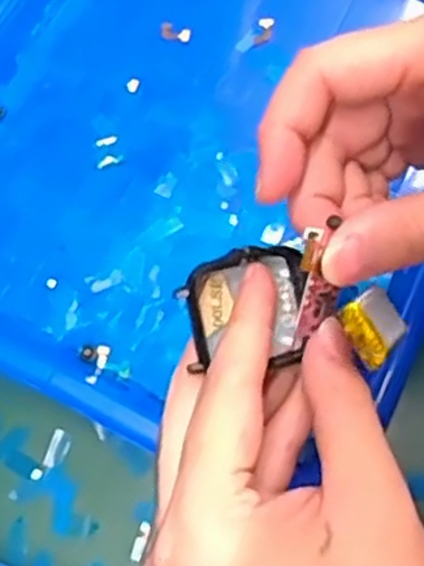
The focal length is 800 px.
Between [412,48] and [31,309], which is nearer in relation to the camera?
[412,48]

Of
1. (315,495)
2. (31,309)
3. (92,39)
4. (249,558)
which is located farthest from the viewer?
(92,39)

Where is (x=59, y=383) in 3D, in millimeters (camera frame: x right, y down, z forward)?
(-61, 39, 331)

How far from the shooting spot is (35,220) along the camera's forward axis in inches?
14.77

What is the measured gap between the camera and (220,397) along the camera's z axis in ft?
0.752

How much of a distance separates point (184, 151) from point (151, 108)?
0.029 meters

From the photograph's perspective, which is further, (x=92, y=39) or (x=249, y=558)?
(x=92, y=39)

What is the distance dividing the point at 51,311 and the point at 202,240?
74 millimetres

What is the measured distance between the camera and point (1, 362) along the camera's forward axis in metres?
0.335

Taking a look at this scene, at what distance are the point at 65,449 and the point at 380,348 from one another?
0.163 metres

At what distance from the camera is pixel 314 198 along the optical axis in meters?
0.251

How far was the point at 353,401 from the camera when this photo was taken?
24.1cm

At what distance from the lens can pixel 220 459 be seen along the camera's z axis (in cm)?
21.7

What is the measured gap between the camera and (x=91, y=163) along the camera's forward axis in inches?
14.96

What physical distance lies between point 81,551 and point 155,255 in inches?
4.89

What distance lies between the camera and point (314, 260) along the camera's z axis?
241 millimetres

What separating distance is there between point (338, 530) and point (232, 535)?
0.099ft

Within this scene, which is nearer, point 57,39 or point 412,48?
point 412,48

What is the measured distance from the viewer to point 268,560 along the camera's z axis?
0.208 m

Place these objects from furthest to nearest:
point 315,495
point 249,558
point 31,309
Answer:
point 31,309 → point 315,495 → point 249,558

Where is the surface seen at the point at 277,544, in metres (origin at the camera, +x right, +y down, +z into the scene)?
(0.016, 0.064, 0.210)

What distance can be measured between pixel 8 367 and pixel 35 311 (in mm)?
35

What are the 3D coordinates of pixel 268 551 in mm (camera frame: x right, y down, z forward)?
(14, 65, 208)
